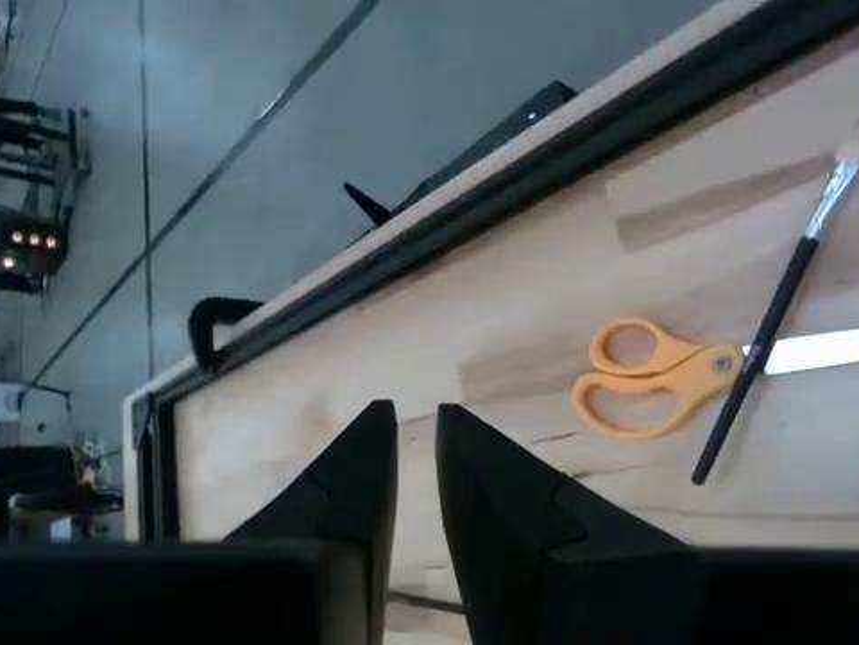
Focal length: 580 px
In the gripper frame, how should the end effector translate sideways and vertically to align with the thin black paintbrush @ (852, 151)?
right 17.6 cm / up 4.1 cm
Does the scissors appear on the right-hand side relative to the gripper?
yes
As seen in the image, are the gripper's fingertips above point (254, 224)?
no
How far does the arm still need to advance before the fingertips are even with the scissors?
13.4 cm
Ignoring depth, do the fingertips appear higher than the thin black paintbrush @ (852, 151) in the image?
no
